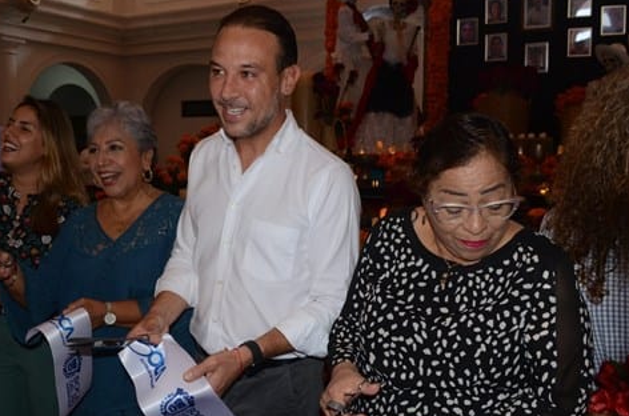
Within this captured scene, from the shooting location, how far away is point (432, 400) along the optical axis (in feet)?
5.08

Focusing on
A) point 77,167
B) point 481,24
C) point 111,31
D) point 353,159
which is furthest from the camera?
point 111,31

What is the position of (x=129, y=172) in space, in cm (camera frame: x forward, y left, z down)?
(238, 66, -13)

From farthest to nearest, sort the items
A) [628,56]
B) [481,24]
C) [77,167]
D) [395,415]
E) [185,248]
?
[481,24]
[628,56]
[77,167]
[185,248]
[395,415]

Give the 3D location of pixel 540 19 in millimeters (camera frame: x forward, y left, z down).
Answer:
(8542, -2843, -2377)

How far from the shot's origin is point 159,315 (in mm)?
1980

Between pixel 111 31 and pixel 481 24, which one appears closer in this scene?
pixel 481 24

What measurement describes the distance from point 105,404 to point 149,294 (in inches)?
15.5

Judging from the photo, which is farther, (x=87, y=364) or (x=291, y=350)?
(x=87, y=364)

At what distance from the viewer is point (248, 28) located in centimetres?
184

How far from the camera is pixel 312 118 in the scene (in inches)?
301

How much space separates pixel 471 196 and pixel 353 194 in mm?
424

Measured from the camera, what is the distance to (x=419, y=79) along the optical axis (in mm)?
9461

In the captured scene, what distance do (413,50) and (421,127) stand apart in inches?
45.3

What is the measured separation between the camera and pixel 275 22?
1.87m

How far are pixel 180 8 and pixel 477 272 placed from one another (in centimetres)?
1239

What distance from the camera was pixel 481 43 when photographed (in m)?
8.88

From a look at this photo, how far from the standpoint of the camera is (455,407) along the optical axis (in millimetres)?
1518

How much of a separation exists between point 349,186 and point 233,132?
1.18ft

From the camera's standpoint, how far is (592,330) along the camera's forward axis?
1.69 metres

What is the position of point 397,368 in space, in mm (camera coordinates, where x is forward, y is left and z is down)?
(1588, -196, 380)

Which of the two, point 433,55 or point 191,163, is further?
point 433,55

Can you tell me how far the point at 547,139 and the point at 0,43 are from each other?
8.87 m
